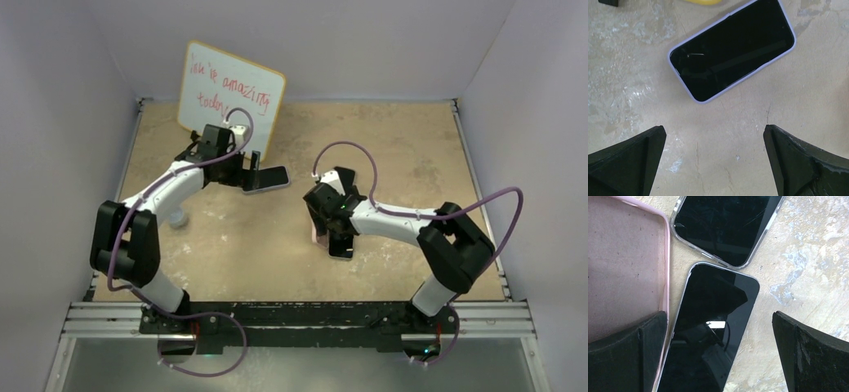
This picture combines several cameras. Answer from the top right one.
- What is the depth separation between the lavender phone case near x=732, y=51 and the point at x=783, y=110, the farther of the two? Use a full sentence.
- The depth of the point at x=783, y=110 exceeds that of the lavender phone case near x=732, y=51 by 3.8cm.
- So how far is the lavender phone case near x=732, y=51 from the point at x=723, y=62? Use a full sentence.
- A string stretched from the lavender phone case near x=732, y=51 to the point at x=723, y=62 would measure 1.6cm.
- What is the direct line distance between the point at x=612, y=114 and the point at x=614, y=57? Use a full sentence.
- In the real scene, the point at x=612, y=114 and the point at x=614, y=57 are separated by 6.8cm, point to point.
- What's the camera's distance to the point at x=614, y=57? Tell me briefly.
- The depth of the point at x=614, y=57 is 20.2cm.
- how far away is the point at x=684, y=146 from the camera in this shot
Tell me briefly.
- The point at x=684, y=146 lies at roughly 23.6cm from the camera.
